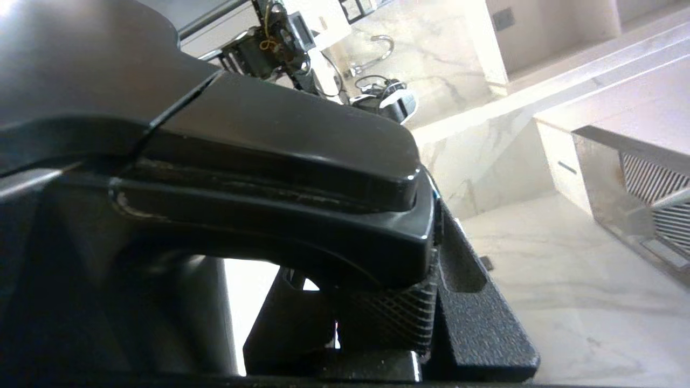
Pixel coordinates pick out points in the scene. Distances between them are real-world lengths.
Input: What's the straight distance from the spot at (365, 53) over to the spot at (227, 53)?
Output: 70.9 centimeters
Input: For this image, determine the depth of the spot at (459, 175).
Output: 134.8 centimeters
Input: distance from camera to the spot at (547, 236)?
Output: 110.2 centimeters
